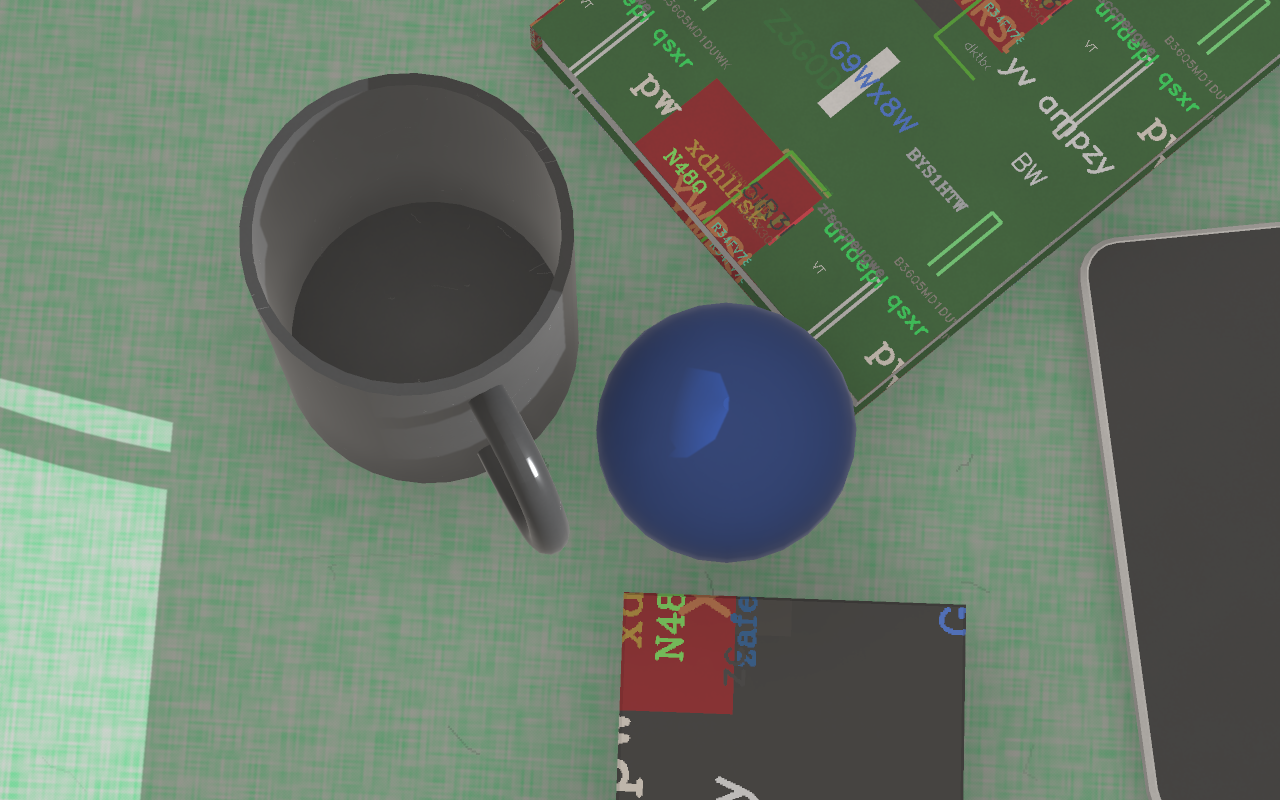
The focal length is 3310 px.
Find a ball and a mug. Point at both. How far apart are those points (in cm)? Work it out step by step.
Ball: at (726, 432), depth ≈ 81.7 cm
Mug: at (420, 284), depth ≈ 88.9 cm
Offset in the image plane ≈ 8.9 cm
Depth offset = 88.9 - 81.7 = 7.2 cm
Total distance = √(offset in the image plane² + depth offset²) = √(8.9² + 7.2²) = 11.4 cm
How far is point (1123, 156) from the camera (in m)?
0.883
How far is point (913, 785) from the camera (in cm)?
83.7
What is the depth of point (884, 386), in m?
0.887
